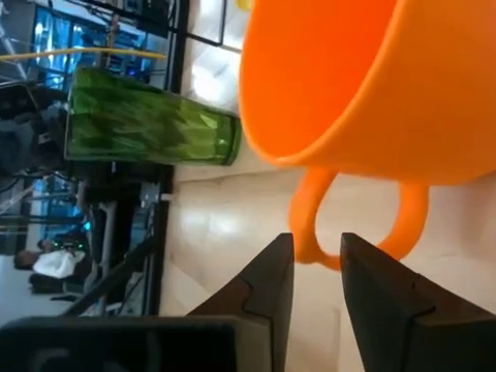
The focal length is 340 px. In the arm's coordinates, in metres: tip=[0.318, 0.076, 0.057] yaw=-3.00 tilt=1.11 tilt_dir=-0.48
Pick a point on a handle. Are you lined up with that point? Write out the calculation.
Handle: pixel (397, 244)
Where the gripper would land if lowered straight down: (416, 246)
Gap right in the image ≈ -0.005 m
Gap up in the image ≈ 0.001 m
Image right, in the arm's axes = (cos(yaw), sin(yaw)) = (cos(-3.00), sin(-3.00)) = (-0.990, -0.141)
Image up, in the arm's axes = (-sin(yaw), cos(yaw)) = (0.141, -0.990)
Move = gap right × image right + gap up × image up = -0.005 × (-0.990, -0.141) + 0.001 × (0.141, -0.990) = (0.005, 0.000) m
Goal = tip + move = (0.318, 0.076) + (0.005, 0.000) = (0.323, 0.076) m
Length of the move = √(0.005² + 0.000²) = 0.005 m
Lined up (within 0.02 m)? 0.005 < 0.02, so yes
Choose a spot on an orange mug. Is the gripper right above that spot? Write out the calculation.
Orange mug: pixel (399, 91)
Where the gripper would land if lowered straight down: (416, 246)
Gap right in the image ≈ 0.043 m (measured in the arm's xy plane; from this camera angle, the point appears left of the landing spot)
Gap up in the image ≈ 0.032 m
Image right, in the arm's axes = (cos(yaw), sin(yaw)) = (cos(-3.00), sin(-3.00)) = (-0.990, -0.141)
Image up, in the arm's axes = (-sin(yaw), cos(yaw)) = (0.141, -0.990)
Move = gap right × image right + gap up × image up = 0.043 × (-0.990, -0.141) + 0.032 × (0.141, -0.990) = (-0.038, -0.038) m
Goal = tip + move = (0.318, 0.076) + (-0.038, -0.038) = (0.280, 0.038) m
Length of the move = √((-0.038)² + (-0.038)²) = 0.054 m
Lined up (within 0.02 m)? 0.054 ≥ 0.02, so no
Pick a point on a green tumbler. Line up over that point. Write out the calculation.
Green tumbler: pixel (134, 123)
Where the gripper would land if lowered straight down: (416, 246)
Gap right in the image ≈ -0.232 m
Gap up in the image ≈ 0.113 m
Image right, in the arm's axes = (cos(yaw), sin(yaw)) = (cos(-3.00), sin(-3.00)) = (-0.990, -0.141)
Image up, in the arm's axes = (-sin(yaw), cos(yaw)) = (0.141, -0.990)
Move = gap right × image right + gap up × image up = -0.232 × (-0.990, -0.141) + 0.113 × (0.141, -0.990) = (0.246, -0.079) m
Goal = tip + move = (0.318, 0.076) + (0.246, -0.079) = (0.564, -0.003) m
Length of the move = √(0.246² + (-0.079)²) = 0.258 m
Already lined up (within 0.02 m)? 0.258 ≥ 0.02, so no
